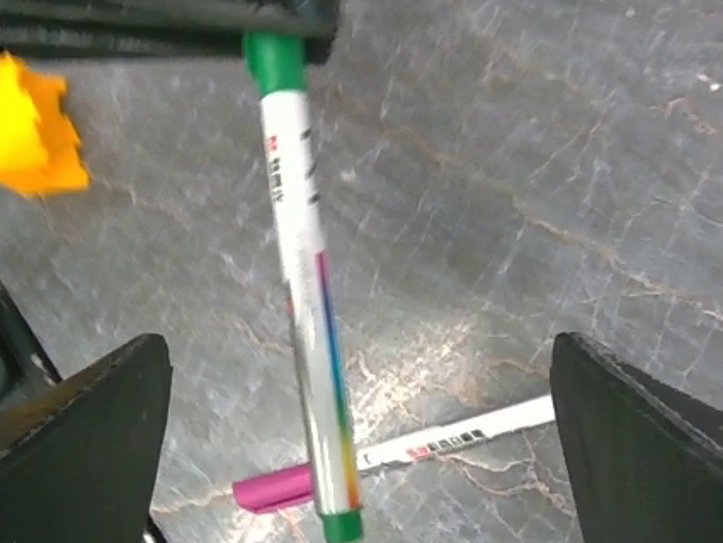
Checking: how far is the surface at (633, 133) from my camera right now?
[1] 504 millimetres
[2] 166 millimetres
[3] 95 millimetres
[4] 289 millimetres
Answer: 4
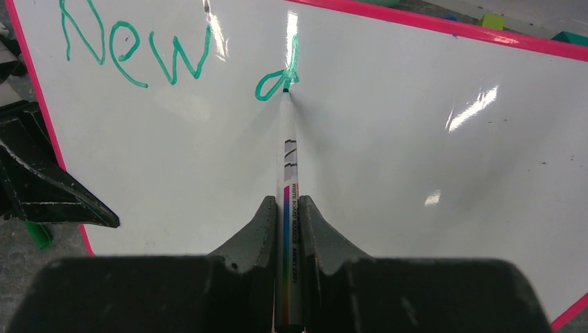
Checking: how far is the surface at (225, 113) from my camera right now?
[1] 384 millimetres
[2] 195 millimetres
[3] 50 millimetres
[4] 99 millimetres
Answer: 2
